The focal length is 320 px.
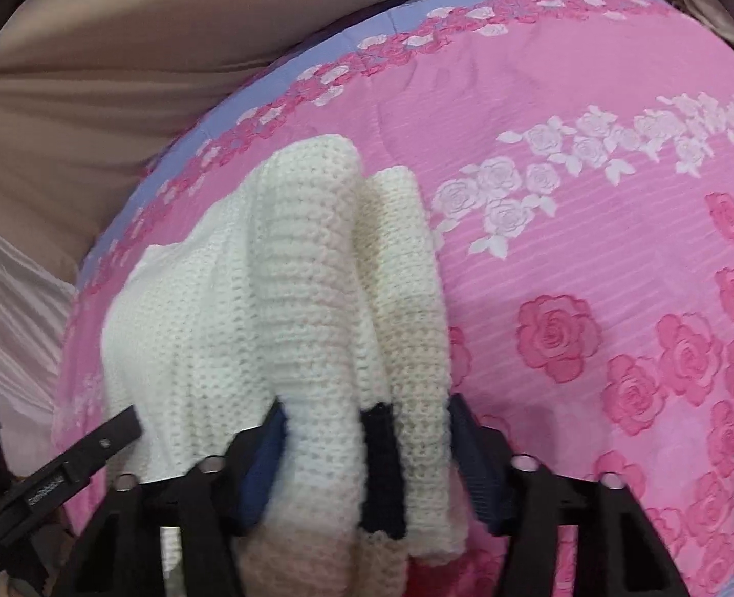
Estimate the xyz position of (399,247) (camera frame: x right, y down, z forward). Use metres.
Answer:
(0.013, -0.020, 0.126)

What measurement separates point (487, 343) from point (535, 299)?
29 mm

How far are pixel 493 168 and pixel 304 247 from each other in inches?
4.83

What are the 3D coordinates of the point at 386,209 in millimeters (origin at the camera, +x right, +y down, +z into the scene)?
(8, -39, 136)

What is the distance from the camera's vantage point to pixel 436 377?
105mm

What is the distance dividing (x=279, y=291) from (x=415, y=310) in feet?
0.159

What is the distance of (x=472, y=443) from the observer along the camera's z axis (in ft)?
0.265

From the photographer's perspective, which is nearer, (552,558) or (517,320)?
(552,558)

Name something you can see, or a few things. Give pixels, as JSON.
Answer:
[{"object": "narrow dark band", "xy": [381, 471]}]

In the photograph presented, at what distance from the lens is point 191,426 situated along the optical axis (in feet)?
0.346

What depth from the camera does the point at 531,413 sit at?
106 millimetres

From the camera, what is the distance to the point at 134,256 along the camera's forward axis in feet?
1.227

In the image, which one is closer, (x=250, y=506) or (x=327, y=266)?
(x=250, y=506)

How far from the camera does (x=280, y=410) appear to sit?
9.0 centimetres

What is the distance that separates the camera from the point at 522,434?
0.341 ft

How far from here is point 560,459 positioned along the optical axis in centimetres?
9.3

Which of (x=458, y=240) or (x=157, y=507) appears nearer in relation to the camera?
(x=157, y=507)

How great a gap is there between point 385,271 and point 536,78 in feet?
0.674
